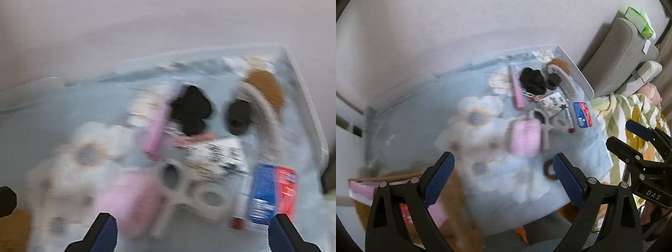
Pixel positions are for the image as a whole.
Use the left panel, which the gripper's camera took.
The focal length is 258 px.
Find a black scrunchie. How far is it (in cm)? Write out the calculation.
Position in the image: (191, 111)
Opposite edges: (179, 128), (204, 93)
Size in the image = √((204 − 179)² + (128 − 93)²) = 43 px
Physical size ≈ 5.3 cm
Distance = focal length × physical size / size in the image = 258 × 5.3 / 43 = 31.8 cm
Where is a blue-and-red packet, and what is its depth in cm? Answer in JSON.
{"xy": [272, 197], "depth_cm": 24.0}
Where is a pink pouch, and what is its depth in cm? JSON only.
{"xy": [130, 203], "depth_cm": 26.2}
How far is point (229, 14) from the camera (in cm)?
30.5
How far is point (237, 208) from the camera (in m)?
0.261
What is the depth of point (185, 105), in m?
0.314
